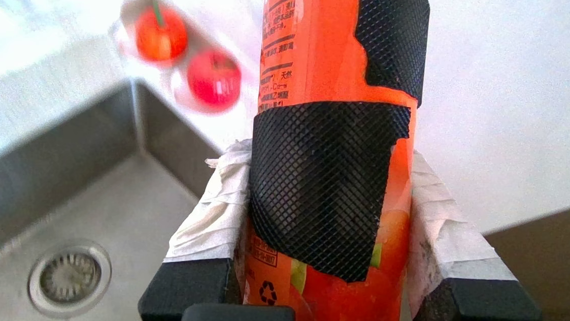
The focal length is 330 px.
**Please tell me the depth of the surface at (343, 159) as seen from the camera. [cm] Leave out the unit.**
9.4

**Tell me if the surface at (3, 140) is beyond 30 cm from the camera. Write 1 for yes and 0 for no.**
1

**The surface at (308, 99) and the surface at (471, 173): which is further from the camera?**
surface at (471, 173)

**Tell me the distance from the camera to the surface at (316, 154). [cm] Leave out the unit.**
9.5

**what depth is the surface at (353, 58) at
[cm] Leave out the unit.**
9.6

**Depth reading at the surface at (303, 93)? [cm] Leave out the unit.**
9.9

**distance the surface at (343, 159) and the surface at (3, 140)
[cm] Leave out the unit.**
49.4

